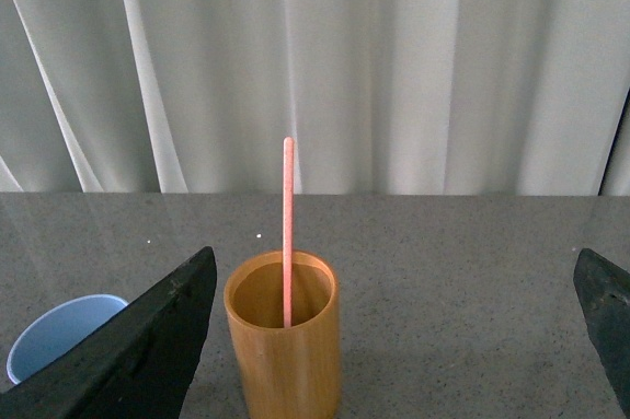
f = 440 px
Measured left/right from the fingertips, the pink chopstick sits 2.2 inches to the left.
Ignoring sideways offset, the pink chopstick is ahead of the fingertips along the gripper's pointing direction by 8.6 inches.
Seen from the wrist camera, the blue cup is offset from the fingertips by 8.8 inches to the left.
